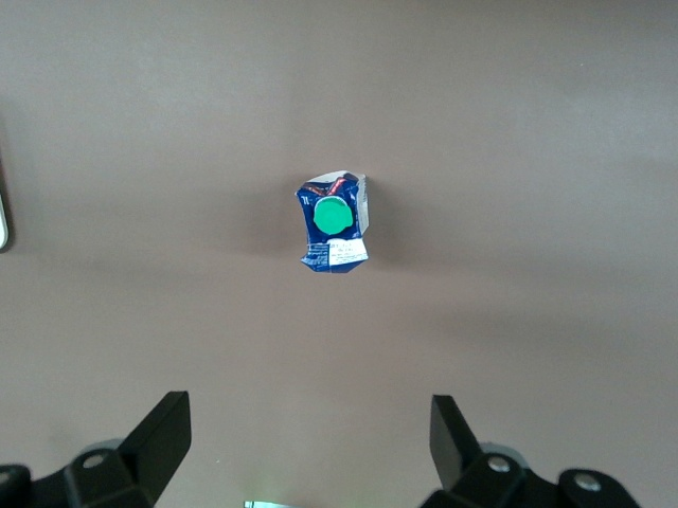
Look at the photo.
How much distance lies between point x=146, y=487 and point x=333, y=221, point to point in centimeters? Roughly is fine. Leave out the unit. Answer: 27
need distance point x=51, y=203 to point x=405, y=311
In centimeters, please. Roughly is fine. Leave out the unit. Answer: 53
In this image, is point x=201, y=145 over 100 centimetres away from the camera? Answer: no
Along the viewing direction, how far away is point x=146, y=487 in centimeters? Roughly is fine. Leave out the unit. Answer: 12
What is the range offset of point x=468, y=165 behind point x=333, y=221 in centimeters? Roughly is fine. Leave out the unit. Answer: 17
